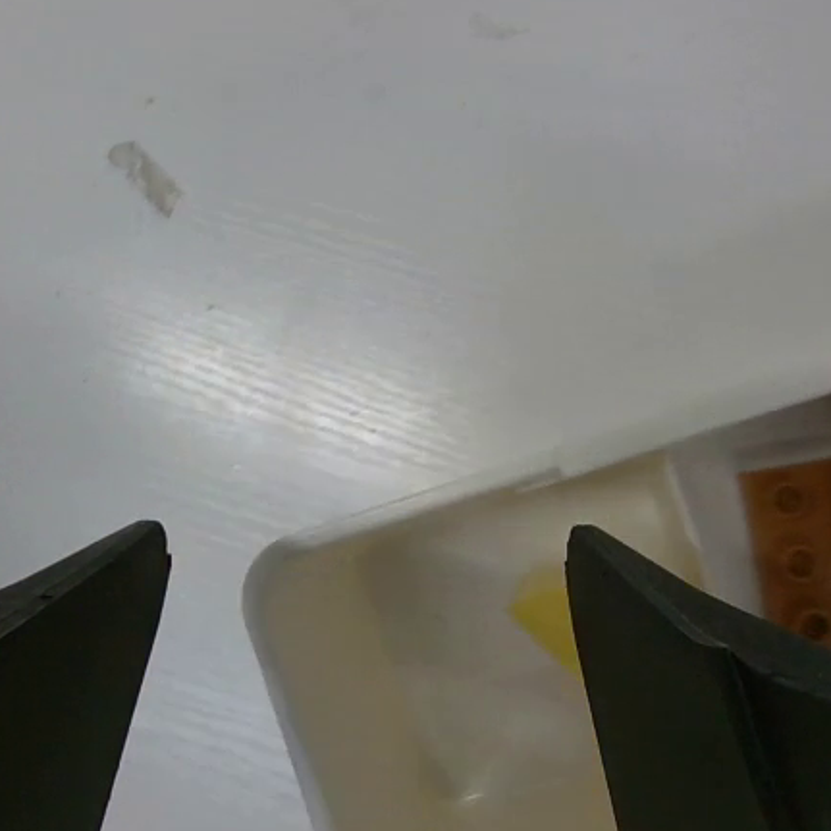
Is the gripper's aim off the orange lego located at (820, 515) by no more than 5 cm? no
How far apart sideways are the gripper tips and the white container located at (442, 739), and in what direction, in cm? 2.0 cm right
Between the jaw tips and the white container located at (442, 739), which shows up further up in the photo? the jaw tips
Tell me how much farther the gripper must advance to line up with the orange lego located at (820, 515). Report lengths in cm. 2.7 cm
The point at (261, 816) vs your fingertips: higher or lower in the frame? lower
